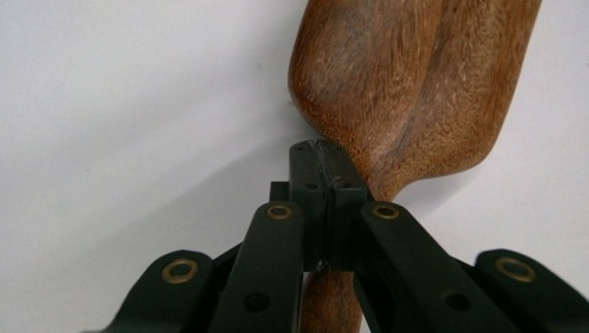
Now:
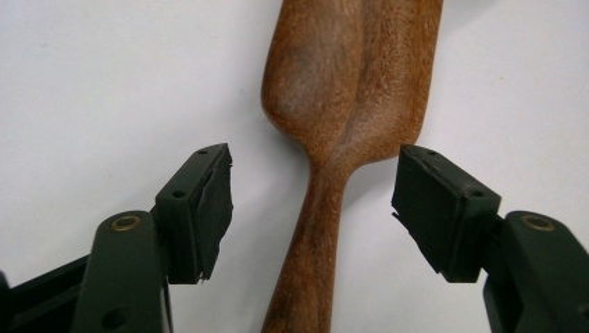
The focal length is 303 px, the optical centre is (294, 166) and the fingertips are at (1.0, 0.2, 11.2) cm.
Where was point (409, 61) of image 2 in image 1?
[499, 45]
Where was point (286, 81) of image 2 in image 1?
[327, 55]
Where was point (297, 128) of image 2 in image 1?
[336, 124]
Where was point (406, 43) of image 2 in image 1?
[499, 18]
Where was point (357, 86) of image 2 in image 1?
[425, 74]
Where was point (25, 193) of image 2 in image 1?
out of view
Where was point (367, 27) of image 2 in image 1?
out of view
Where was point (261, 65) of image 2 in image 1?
[292, 31]
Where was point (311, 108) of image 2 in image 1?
[358, 99]
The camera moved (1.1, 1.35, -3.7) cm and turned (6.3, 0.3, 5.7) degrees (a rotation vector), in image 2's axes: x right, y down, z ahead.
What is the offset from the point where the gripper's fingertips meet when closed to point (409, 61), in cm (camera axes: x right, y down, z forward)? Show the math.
Match in image 1: (499, 45)
Lens distortion: small
Corrected for the turn = (499, 45) rotated by (-6.3, -0.3, -5.7) degrees = (478, 64)
Disparity in x = 478 − 409 = 69 px
Pixels from centre = 478 − 294 = 184 px
Depth = (focal length × move right − pixels from centre × move ahead) ÷ disparity = (303 × 1.1 − 184 × (-3.7)) ÷ 69 = (333.3 − (-680.8)) ÷ 69 = 1014.1 ÷ 69 = 14.7 cm
Right of the camera = (x − centre x) × depth ÷ focal length = (409 − 294) × 14.7 ÷ 303 = 5.6 cm
Down from the camera = (y − centre y) × depth ÷ focal length = (61 − 166) × 14.7 ÷ 303 = -5.1 cm
From the fingertips = (right, down, depth) − fingertips = (5.6, -5.1, 14.7) − (1.0, 0.2, 11.2) = (4.6, -5.3, 3.5) cm
Is that point where the fingertips would close? no
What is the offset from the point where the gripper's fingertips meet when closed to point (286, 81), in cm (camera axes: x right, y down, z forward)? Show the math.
Match in image 1: (327, 55)
Lens distortion: small
Corrected for the turn = (327, 55) rotated by (-6.3, -0.3, -5.7) degrees = (315, 89)
Disparity in x = 315 − 286 = 29 px
Pixels from centre = 315 − 294 = 21 px
Depth = (focal length × move right − pixels from centre × move ahead) ÷ disparity = (303 × 1.1 − 21 × (-3.7)) ÷ 29 = (333.3 − (-77.7)) ÷ 29 = 411 ÷ 29 = 14.2 cm
Right of the camera = (x − centre x) × depth ÷ focal length = (286 − 294) × 14.2 ÷ 303 = -0.4 cm
Down from the camera = (y − centre y) × depth ÷ focal length = (81 − 166) × 14.2 ÷ 303 = -4.0 cm
From the fingertips = (right, down, depth) − fingertips = (-0.4, -4.0, 14.2) − (1.0, 0.2, 11.2) = (-1.4, -4.2, 3.0) cm
Is that point where the fingertips would close? no
